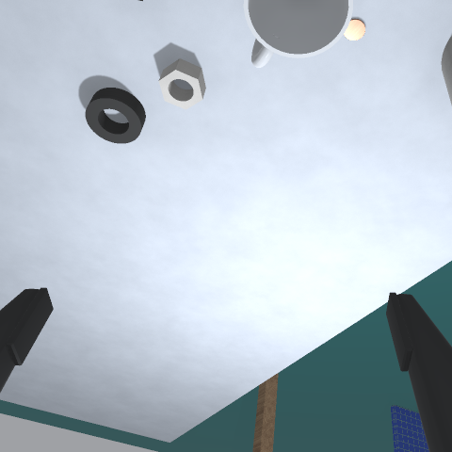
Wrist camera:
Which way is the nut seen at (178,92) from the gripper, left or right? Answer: Left
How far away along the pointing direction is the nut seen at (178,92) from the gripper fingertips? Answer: Approximately 37.8 cm
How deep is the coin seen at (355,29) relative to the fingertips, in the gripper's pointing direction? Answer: Approximately 35.7 cm
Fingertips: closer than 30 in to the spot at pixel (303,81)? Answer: Yes
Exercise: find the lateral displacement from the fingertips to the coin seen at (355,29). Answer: 8.2 cm to the right
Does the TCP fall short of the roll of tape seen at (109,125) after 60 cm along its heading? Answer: No
